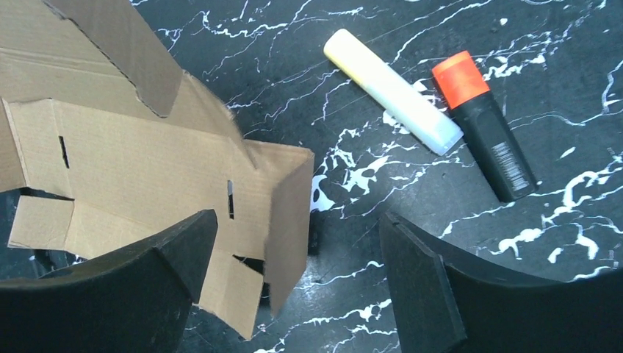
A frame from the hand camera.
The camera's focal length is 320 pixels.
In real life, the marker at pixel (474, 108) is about 10 centimeters long.
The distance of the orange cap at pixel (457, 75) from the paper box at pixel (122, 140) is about 24 centimeters.
